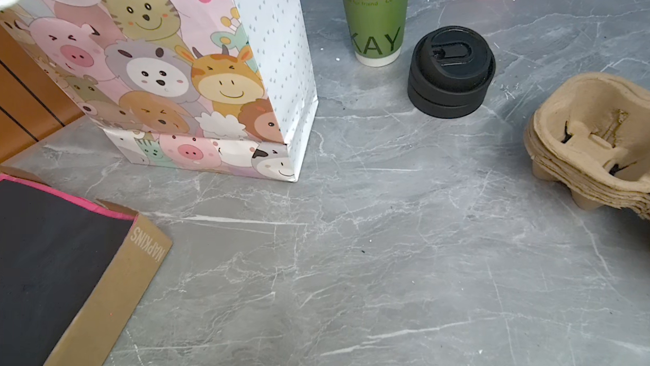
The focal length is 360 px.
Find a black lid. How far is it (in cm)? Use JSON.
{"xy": [453, 66], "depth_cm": 37.4}
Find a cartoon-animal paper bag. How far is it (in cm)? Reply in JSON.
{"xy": [157, 19], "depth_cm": 24.3}
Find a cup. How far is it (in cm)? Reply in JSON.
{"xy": [375, 2], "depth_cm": 38.7}
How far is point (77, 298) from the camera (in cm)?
30.0
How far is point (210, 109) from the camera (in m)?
0.309
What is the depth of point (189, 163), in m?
0.394
